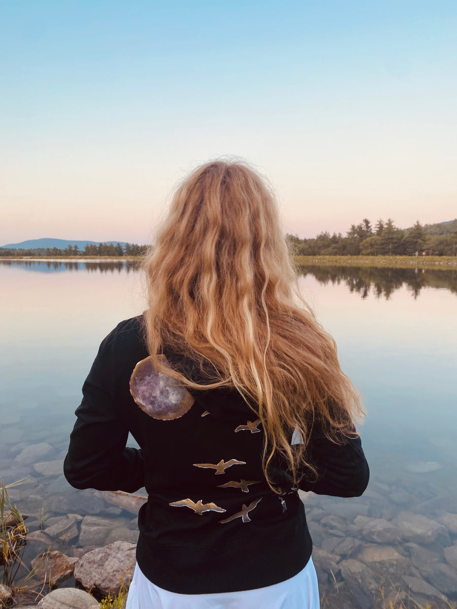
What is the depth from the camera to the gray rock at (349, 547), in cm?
320.3
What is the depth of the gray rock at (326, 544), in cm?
324.2
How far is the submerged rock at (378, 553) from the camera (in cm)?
309.6
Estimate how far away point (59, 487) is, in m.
3.877
